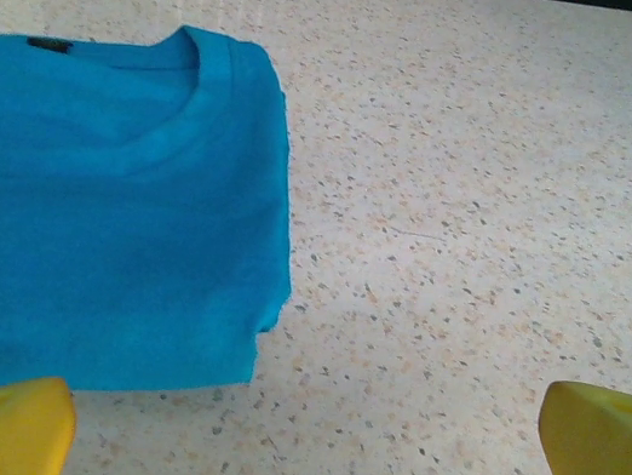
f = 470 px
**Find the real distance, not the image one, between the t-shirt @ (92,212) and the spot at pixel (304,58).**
195 millimeters

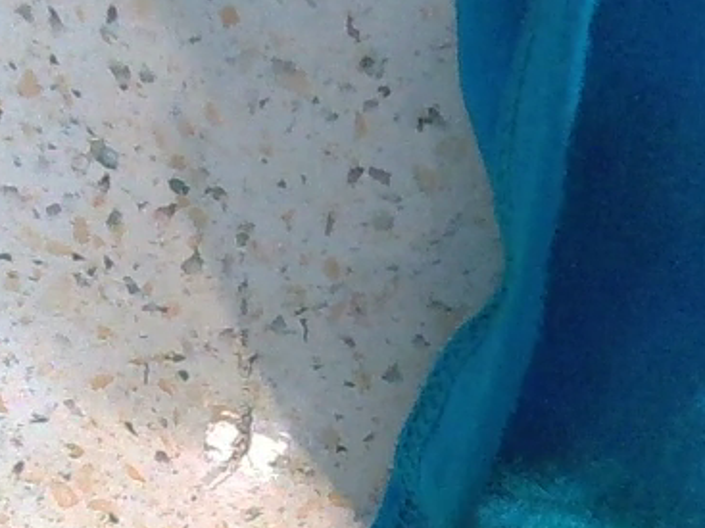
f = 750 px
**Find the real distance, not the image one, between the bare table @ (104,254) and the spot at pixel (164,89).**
24 millimeters

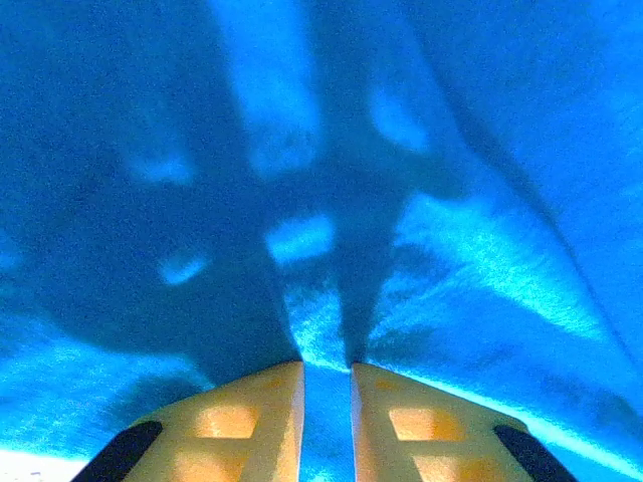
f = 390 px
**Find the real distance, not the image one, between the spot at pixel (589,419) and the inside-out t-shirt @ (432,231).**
101 millimeters

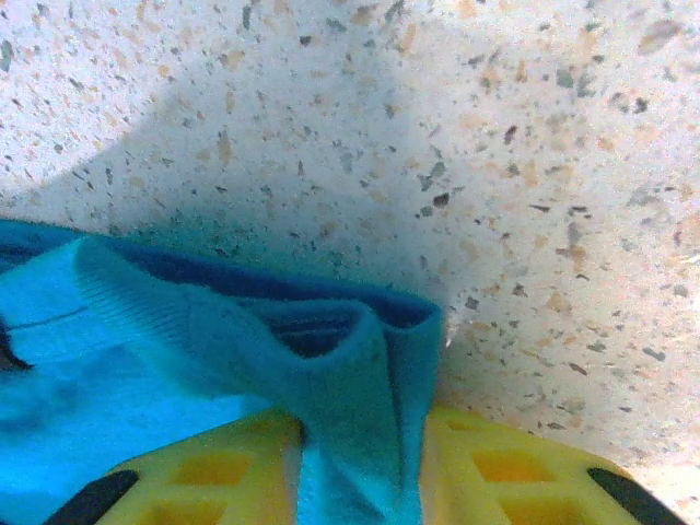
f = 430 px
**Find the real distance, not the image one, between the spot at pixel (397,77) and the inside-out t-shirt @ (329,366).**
47 millimeters

